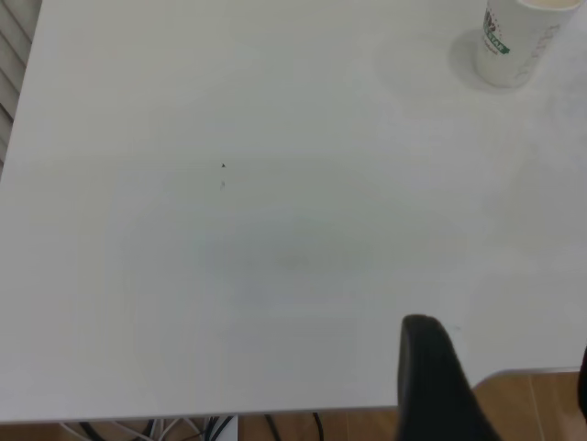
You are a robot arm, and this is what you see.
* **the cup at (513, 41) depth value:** 53.2 cm
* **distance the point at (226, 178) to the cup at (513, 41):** 30.2 cm
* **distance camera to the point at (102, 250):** 52.9 cm
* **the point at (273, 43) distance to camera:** 63.1 cm
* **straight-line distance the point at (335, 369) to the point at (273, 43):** 36.6 cm
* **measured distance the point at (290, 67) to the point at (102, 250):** 27.7 cm
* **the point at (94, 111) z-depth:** 59.7 cm
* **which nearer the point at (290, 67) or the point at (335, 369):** the point at (335, 369)
